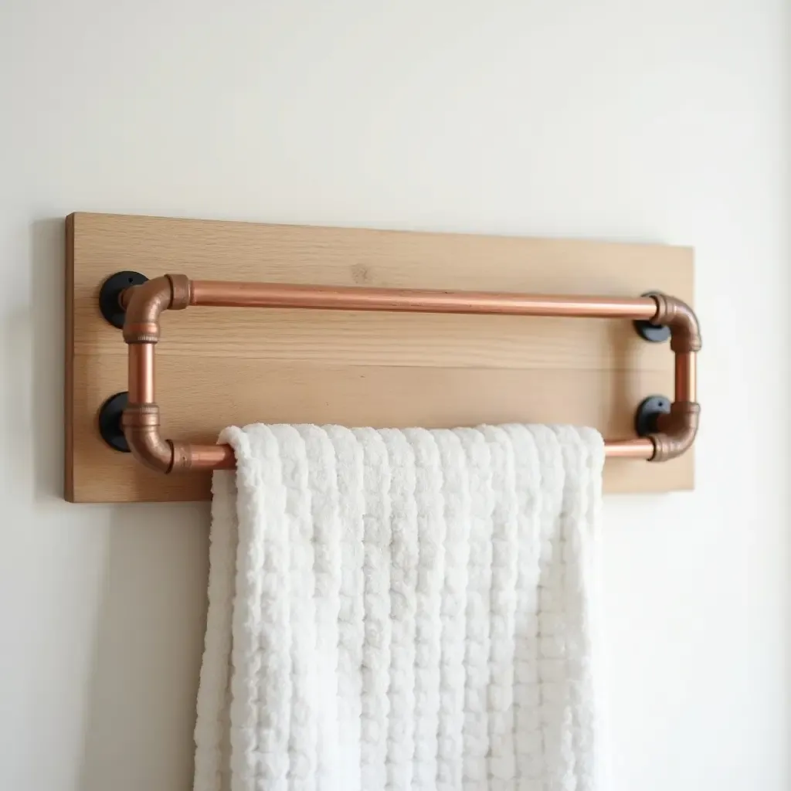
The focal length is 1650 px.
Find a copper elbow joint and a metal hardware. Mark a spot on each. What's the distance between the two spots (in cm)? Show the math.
Copper elbow joint: at (154, 306), depth: about 121.7 cm
Metal hardware: at (430, 301), depth: about 130.3 cm
Gap in the image plane: about 20.6 cm
Depth gap = 130.3 - 121.7 = 8.6 cm
Straight-line distance = sqrt(gap in the image plane^2 + depth gap^2) = sqrt(20.6^2 + 8.6^2) = 22.3 cm
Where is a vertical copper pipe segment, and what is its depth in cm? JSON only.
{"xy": [140, 373], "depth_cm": 122.1}
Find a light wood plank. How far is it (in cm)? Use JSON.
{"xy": [361, 342], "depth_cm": 135.1}
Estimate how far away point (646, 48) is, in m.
1.479
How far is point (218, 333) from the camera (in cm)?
130.7
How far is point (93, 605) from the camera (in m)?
1.292
